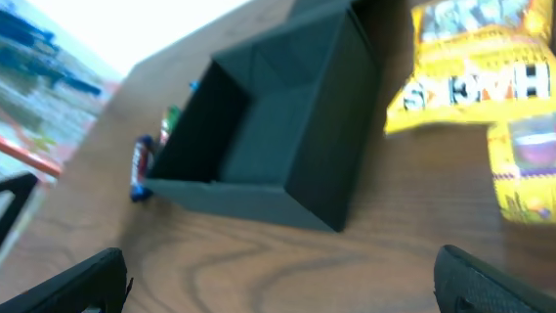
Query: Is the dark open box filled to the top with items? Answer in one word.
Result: No
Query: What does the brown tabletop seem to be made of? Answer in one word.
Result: Wood
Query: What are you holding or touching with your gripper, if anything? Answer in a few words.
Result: Nothing, the gripper is empty.
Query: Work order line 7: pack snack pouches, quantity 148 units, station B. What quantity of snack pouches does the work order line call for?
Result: The work order calls for 148 units.
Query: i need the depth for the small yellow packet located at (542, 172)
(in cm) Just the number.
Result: 14.6
